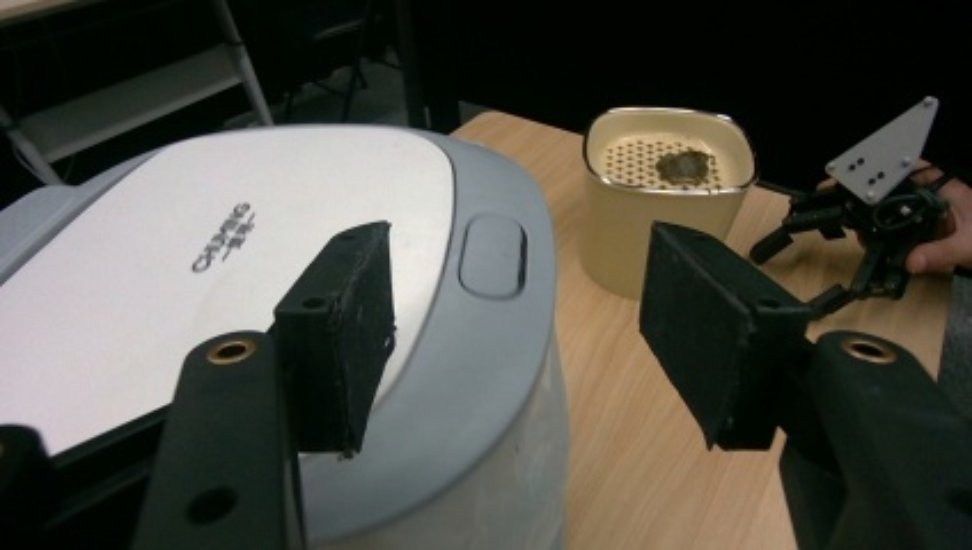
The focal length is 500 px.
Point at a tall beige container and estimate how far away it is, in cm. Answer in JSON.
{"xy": [670, 156], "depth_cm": 45.1}
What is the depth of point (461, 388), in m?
0.134
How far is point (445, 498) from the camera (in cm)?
12.4
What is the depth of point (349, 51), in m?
2.495
